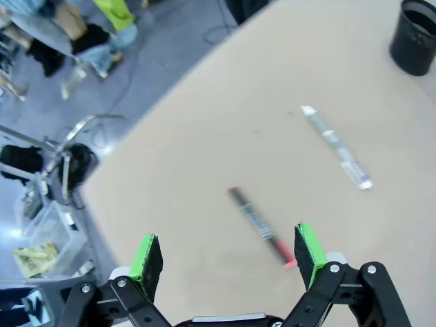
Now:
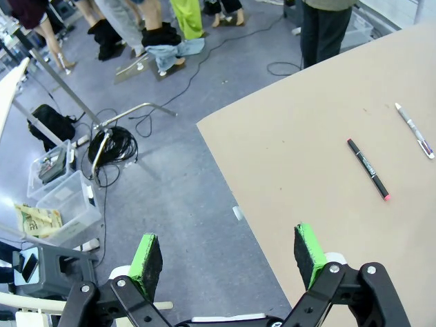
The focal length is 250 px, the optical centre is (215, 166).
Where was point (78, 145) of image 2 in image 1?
[49, 172]
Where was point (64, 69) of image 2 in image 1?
[18, 97]
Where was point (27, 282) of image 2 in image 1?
[41, 322]
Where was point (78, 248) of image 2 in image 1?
[77, 274]
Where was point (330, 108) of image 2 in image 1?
[207, 142]
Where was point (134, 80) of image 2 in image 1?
[81, 89]
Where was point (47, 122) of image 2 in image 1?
[14, 161]
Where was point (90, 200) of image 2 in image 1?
[71, 227]
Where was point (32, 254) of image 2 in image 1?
[37, 297]
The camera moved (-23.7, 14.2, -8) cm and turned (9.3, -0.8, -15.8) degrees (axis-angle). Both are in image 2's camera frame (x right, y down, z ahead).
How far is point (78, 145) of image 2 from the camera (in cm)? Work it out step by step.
Match in image 1: (49, 172)
Lens distortion: too large to triangulate
Depth by eye ≈ 197.0 cm
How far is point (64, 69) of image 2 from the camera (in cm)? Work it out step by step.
Match in image 1: (18, 97)
Lens distortion: too large to triangulate
Depth by eye ≈ 274.3 cm
